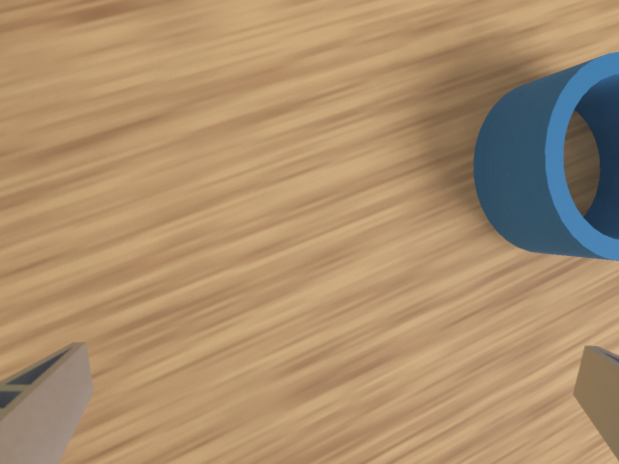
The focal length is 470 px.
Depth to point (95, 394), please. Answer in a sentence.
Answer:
The camera's distance to point (95, 394) comes out to 7.7 inches.
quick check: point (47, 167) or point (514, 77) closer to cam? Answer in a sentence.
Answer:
Between point (47, 167) and point (514, 77), the one closer to the camera is point (47, 167).
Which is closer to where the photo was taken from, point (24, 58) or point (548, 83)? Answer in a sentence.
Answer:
Out of point (24, 58) and point (548, 83), closest to the camera is point (24, 58).
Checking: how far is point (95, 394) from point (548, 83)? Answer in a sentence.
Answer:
The actual distance between point (95, 394) and point (548, 83) is close to 9.7 inches.
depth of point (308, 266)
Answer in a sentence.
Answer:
From the viewpoint of this photo, point (308, 266) is 8.8 inches away.
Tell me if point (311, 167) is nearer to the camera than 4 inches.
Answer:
no
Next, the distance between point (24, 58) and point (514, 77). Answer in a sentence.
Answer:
The direct distance between point (24, 58) and point (514, 77) works out to 9.3 inches.
